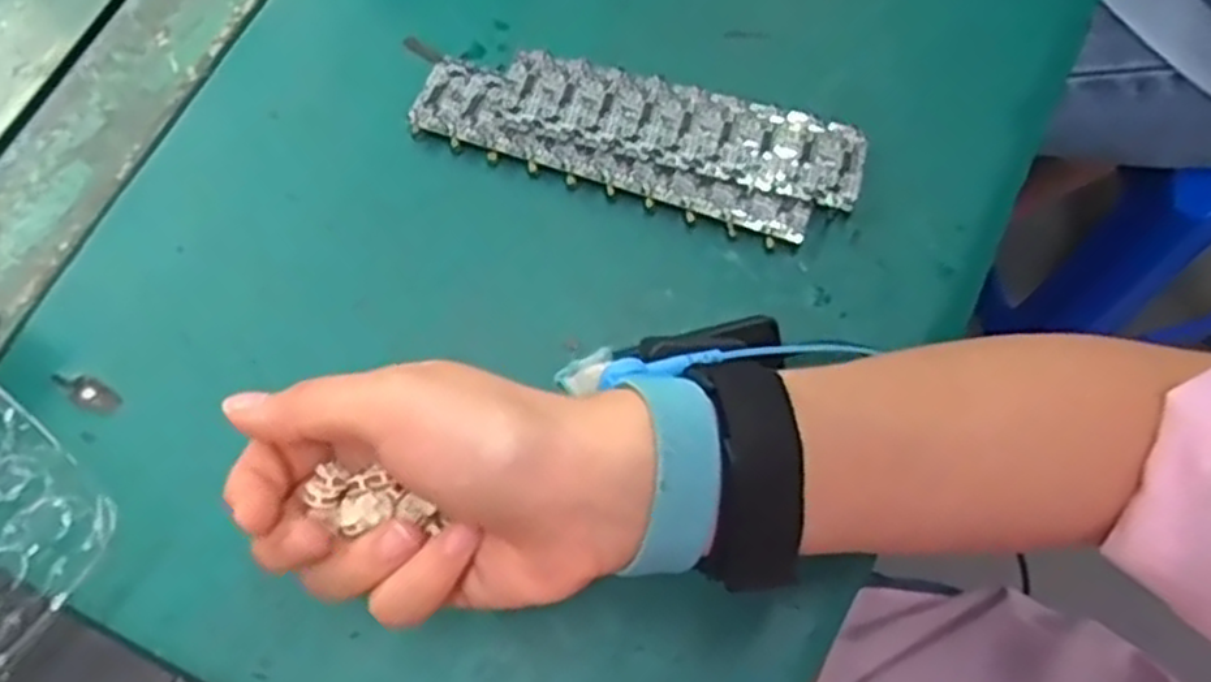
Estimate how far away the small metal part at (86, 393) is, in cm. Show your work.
Opposite edges: (51, 375), (119, 407)
True span ≈ 2.6 cm
Apparent span = √((119 − 51)² + (407 − 375)²) = 75 px
Focal length ≈ 960 px
Distance = focal length × true span / apparent span = 960 × 2.6 / 75 = 33.3 cm
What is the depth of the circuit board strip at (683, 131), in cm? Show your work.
Opposite edges: (506, 83), (862, 171)
True span ≈ 14.2 cm
Apparent span = √((862 − 506)² + (171 − 83)²) = 367 px
Distance = focal length × true span / apparent span = 960 × 14.2 / 367 = 37.1 cm
